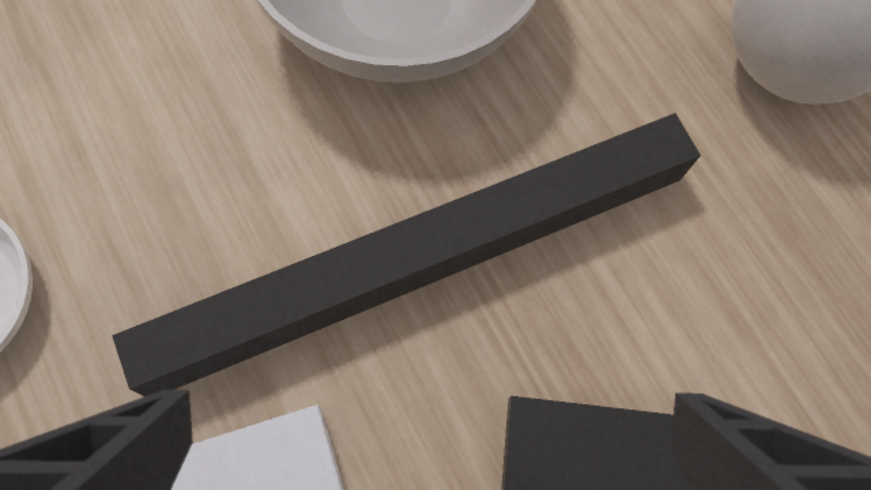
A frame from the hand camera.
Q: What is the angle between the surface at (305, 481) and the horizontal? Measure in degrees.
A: Around 0 deg
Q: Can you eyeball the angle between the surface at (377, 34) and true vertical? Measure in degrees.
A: Around 89 deg
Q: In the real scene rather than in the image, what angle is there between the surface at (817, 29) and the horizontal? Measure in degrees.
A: Around 51 deg
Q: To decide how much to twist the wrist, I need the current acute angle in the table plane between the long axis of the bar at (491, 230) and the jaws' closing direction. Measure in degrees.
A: Around 24 deg
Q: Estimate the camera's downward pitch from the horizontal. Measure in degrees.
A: Around 71 deg
